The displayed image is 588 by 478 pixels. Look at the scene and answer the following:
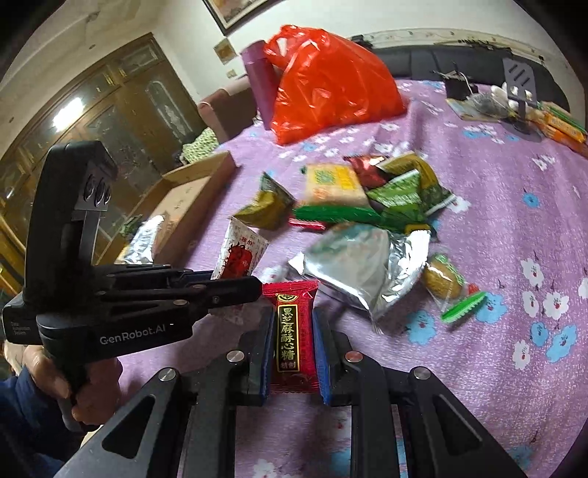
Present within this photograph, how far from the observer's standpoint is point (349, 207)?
15.6cm

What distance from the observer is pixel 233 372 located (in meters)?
0.070

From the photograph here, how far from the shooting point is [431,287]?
0.113 m

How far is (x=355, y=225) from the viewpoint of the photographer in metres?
0.154

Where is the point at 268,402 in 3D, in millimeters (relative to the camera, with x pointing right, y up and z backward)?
(-14, -94, -120)

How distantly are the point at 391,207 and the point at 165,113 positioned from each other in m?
3.547

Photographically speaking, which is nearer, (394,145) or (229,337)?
(229,337)

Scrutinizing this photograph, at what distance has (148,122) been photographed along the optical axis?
7.504 feet

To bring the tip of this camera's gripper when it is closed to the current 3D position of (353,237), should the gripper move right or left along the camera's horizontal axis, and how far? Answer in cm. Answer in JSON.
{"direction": "right", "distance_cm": 4.1}

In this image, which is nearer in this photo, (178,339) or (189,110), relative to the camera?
(178,339)

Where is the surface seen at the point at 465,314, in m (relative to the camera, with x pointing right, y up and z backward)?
(0.107, -0.037, -0.104)

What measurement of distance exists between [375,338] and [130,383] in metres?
0.242

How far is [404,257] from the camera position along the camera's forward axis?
124mm

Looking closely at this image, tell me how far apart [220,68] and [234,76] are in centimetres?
25.5

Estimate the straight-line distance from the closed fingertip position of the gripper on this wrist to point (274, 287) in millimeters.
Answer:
21

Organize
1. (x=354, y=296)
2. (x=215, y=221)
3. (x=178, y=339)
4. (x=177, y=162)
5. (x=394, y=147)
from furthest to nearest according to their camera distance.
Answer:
(x=177, y=162)
(x=215, y=221)
(x=394, y=147)
(x=354, y=296)
(x=178, y=339)

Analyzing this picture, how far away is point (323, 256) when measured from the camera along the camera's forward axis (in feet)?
0.477

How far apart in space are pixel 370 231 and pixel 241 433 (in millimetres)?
161

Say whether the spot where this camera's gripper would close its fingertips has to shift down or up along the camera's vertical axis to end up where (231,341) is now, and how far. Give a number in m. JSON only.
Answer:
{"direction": "down", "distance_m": 0.031}

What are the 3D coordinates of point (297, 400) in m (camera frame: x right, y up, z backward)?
(0.004, -0.088, -0.115)

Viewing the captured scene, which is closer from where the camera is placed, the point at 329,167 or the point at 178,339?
the point at 178,339

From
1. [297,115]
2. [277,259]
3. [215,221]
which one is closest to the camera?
[277,259]

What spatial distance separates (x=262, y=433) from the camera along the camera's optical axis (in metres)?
0.107

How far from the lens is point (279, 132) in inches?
14.24

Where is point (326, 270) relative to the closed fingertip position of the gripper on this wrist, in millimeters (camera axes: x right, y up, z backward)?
(21, 26, -10)

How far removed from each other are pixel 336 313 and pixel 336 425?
0.241 ft

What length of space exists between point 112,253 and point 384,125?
0.515 m
